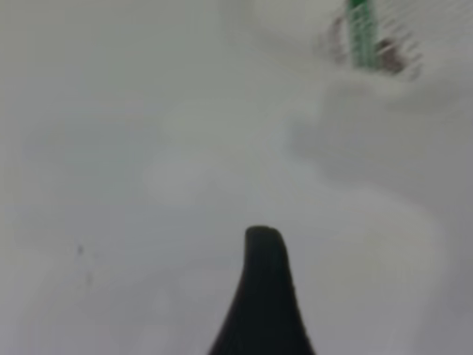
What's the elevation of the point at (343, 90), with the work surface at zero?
0.0 inches

